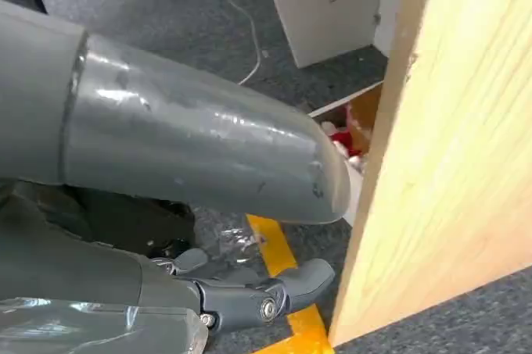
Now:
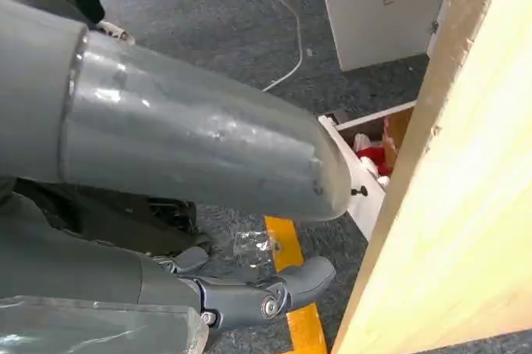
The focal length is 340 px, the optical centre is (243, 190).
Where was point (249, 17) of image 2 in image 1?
[202, 26]
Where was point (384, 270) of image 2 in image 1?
[378, 216]
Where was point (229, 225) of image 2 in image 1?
[213, 225]
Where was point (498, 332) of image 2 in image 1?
[477, 284]
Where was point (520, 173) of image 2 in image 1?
[482, 99]
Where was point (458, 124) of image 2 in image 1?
[432, 51]
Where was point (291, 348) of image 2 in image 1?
[291, 333]
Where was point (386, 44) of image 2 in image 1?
[336, 39]
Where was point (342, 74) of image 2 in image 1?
[299, 71]
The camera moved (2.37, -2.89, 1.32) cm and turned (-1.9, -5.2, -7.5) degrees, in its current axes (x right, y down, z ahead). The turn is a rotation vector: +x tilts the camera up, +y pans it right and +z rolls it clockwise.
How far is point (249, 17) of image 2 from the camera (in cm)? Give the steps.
In image 1: (202, 26)
Lens distortion: small
With the camera's turn undone = (202, 26) rotated by (1.9, 5.2, 7.5) degrees = (255, 11)
Parallax in x = 255 − 249 = 6 px, too small to triangulate
Estimated depth ≈ 130.8 cm
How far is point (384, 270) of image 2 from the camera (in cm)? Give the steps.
In image 1: (378, 216)
Lens distortion: small
With the camera's turn undone = (378, 216) rotated by (1.9, 5.2, 7.5) degrees = (411, 226)
Parallax in y = 226 − 270 = -44 px
Pixels from centre = 226 − 190 = 36 px
Depth = (focal length × move down − pixels from centre × move ahead) ÷ parallax = (340 × (-2.89) − 36 × 1.32) ÷ (-44) = (-982.6 − 47.52) ÷ (-44) = -1030.12 ÷ (-44) = 23.4 cm
